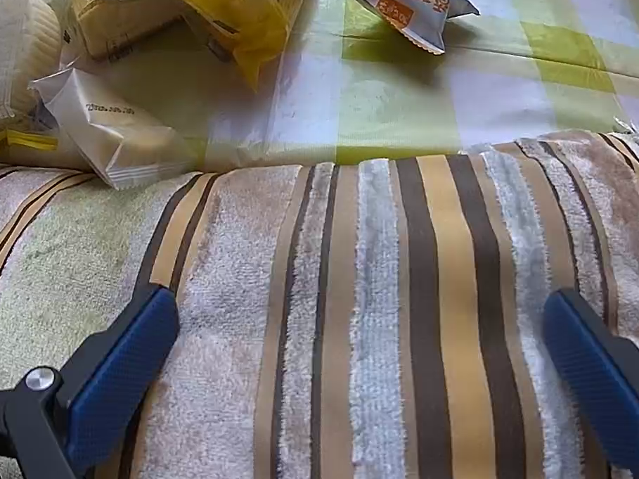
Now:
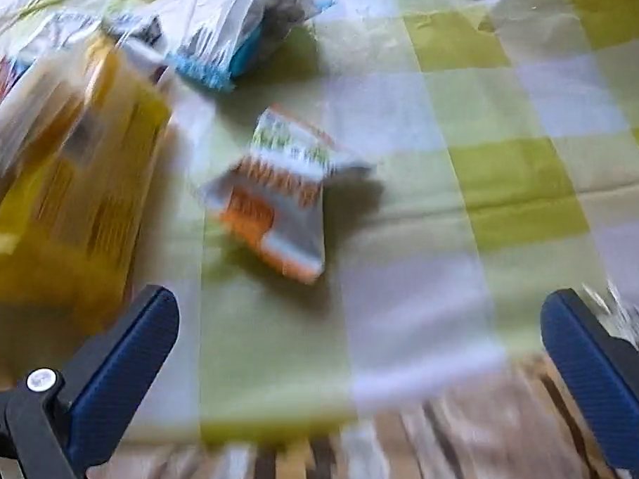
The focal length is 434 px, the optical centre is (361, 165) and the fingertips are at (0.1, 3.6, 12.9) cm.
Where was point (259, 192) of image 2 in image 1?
out of view
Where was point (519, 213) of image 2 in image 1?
[569, 68]
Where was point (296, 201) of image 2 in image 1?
[432, 6]
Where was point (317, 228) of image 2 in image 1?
[441, 29]
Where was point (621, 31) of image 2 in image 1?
out of view
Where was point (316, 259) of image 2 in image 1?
[439, 48]
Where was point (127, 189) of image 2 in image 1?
out of view
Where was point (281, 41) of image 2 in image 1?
out of view
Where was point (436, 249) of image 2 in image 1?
[513, 71]
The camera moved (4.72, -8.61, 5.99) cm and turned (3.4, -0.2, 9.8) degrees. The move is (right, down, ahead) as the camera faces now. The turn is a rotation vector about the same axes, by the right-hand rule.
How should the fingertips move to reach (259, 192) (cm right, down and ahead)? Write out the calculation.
Same point in image 1: out of view, so can't triangulate
Depth ≈ 15.7 cm
Right of the camera = (x - centre x) × depth / focal length = (259 - 361) × 15.7 / 434 = -3.7 cm
Down from the camera = (y - centre y) × depth / focal length = (192 - 165) × 15.7 / 434 = 1.0 cm
Offset = (right, down, depth) - fingertips = (-3.7, 1.0, 15.7) - (0.1, 3.6, 12.9) = (-3.8, -2.6, 2.8) cm
Would closing now pinch that exact spot? no
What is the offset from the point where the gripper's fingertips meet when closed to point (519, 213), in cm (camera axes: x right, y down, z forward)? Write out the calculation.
Same point in image 1: (569, 68)
Lens distortion: too large to triangulate
Depth ≈ 18.1 cm
Right of the camera ≈ 6.9 cm
Down from the camera ≈ 2.1 cm
Offset = (right, down, depth) - fingertips = (6.9, 2.1, 18.1) - (0.1, 3.6, 12.9) = (6.8, -1.5, 5.2) cm
Would closing now pinch that exact spot? no
